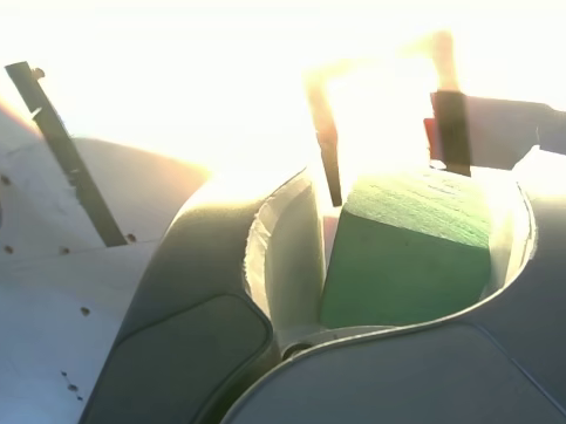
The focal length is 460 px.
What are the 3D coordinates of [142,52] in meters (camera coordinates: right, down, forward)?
(-0.088, -0.101, 0.290)

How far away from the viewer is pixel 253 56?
10.93 inches

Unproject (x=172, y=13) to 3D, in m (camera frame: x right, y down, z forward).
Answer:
(-0.066, -0.119, 0.274)

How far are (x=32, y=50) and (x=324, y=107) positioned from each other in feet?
0.64

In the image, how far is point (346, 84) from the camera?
276 millimetres

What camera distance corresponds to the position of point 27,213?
378mm

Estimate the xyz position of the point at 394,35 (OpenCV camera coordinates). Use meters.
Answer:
(0.064, -0.102, 0.256)

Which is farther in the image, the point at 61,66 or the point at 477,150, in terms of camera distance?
the point at 61,66

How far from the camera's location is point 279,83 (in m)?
0.28

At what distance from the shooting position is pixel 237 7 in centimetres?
26.4

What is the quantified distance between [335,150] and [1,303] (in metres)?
0.35

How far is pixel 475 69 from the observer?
257 mm

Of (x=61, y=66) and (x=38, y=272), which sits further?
(x=38, y=272)

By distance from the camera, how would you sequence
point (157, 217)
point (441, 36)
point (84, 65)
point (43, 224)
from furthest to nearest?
point (43, 224) > point (157, 217) > point (84, 65) > point (441, 36)

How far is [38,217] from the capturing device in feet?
1.24

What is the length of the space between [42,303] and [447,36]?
1.321 ft

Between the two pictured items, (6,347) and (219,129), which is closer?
(219,129)

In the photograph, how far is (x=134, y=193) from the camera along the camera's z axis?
13.71 inches

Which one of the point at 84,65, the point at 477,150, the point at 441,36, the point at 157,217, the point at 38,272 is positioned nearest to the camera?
the point at 441,36

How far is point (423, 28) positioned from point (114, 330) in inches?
14.33

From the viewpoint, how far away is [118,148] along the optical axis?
33.0 cm

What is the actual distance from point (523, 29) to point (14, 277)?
0.44m
